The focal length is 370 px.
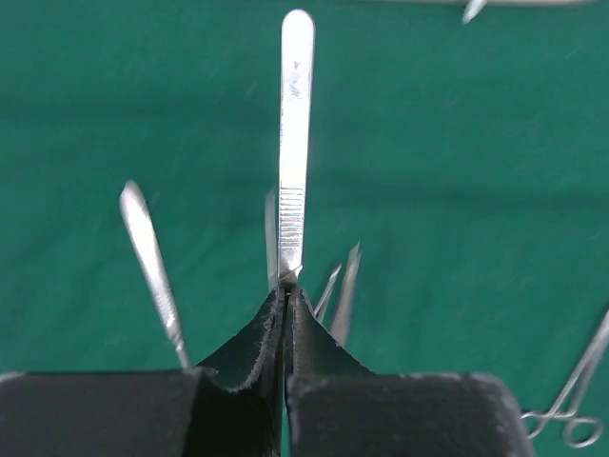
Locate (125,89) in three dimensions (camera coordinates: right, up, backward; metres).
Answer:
(-0.100, 0.077, -0.199)

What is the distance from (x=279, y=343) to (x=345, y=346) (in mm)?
177

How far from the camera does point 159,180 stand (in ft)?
0.712

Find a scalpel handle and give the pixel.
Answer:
[294,142]

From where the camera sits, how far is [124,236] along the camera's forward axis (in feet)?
0.757

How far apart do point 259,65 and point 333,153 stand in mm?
61

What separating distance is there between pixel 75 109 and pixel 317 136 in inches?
5.31

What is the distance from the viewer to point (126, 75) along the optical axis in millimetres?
196

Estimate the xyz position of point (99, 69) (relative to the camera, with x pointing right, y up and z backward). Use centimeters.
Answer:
(-11.3, 8.7, -19.5)

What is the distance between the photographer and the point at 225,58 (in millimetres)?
192

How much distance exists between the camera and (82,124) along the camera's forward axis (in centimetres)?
20.6

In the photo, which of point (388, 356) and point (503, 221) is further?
point (388, 356)

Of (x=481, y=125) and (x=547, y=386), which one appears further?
(x=547, y=386)

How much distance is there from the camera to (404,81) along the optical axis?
0.194 meters

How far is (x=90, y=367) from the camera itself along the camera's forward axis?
0.270m

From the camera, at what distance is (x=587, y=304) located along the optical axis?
241 millimetres

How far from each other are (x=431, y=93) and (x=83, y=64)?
186 mm

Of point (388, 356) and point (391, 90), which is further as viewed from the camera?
point (388, 356)
